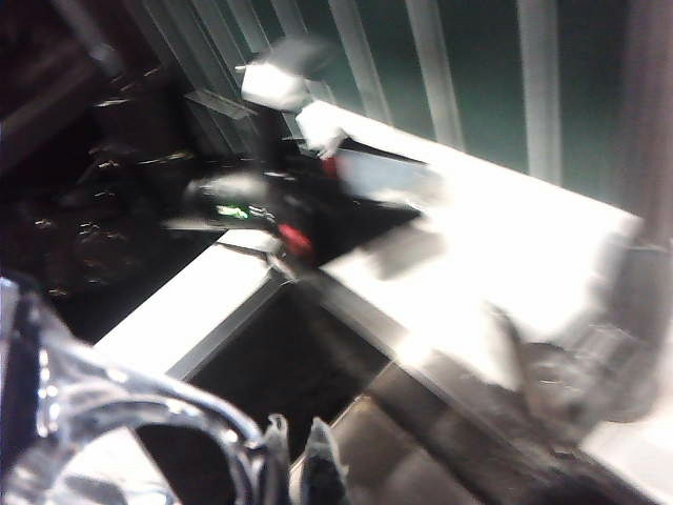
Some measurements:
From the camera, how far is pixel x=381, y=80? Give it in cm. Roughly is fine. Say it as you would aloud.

thirty-seven centimetres

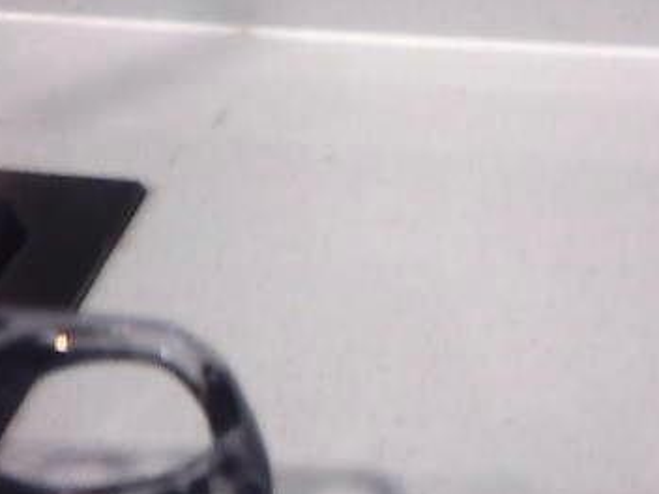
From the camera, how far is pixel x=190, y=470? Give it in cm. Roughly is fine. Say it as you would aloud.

nineteen centimetres

